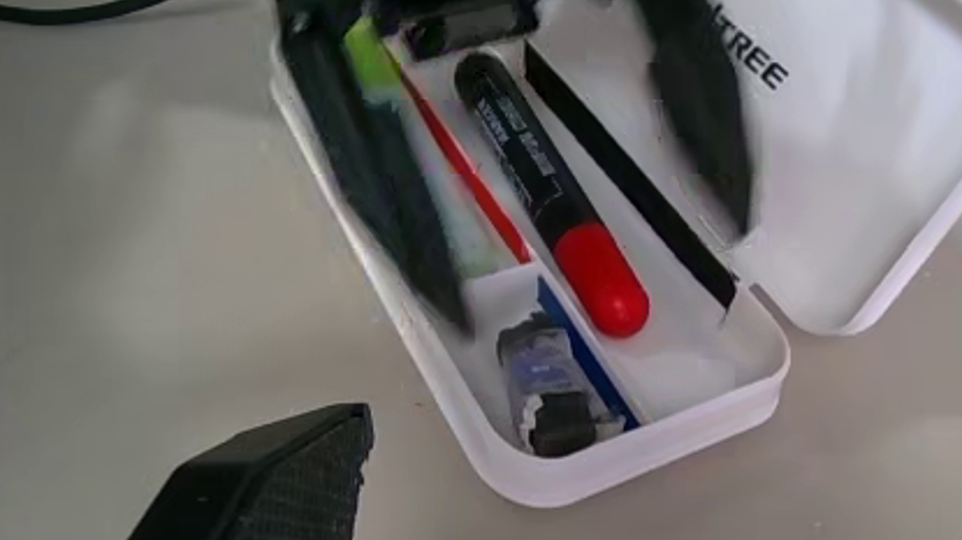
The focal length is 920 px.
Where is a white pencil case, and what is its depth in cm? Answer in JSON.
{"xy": [877, 82], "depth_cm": 23.5}
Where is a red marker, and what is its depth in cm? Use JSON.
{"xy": [557, 200], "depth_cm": 27.3}
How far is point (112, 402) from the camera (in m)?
0.232
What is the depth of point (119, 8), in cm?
34.7
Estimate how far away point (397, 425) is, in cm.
23.8
